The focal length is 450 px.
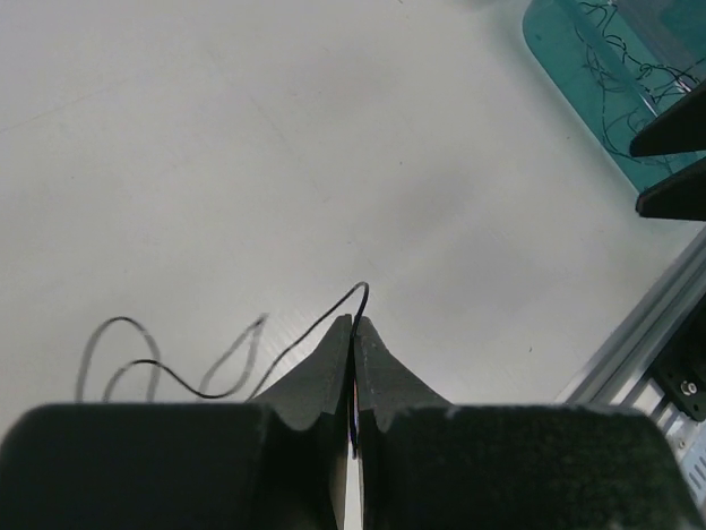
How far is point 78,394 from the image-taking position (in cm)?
29.8

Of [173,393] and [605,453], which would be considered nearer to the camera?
[605,453]

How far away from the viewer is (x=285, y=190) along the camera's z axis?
1.263 feet

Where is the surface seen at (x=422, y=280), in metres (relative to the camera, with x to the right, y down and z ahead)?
(0.060, 0.014, 0.397)

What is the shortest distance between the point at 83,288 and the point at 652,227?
56.9cm

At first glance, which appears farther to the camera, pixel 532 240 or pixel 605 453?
pixel 532 240

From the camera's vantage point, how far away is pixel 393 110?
443 millimetres

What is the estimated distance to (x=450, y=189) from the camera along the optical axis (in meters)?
0.434

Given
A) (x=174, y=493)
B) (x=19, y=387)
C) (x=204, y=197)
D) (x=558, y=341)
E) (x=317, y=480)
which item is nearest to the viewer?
(x=174, y=493)

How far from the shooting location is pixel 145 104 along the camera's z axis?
0.373 metres

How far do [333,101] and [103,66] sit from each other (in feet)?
0.648

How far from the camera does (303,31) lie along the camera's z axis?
17.33 inches

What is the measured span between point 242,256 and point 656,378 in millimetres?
420

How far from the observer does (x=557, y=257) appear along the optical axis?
0.448m

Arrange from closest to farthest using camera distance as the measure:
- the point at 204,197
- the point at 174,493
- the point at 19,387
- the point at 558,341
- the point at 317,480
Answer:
the point at 174,493 < the point at 317,480 < the point at 19,387 < the point at 204,197 < the point at 558,341

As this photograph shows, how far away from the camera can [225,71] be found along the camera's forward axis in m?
0.403

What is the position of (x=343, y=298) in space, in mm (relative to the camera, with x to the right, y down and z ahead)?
(-11, 29, 370)

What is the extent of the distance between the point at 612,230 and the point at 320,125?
333 millimetres

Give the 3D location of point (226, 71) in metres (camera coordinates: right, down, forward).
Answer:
(-0.116, -0.175, 0.403)

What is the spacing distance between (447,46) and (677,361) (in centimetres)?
40.7

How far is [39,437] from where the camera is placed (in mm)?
32

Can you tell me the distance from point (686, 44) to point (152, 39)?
63.0 centimetres
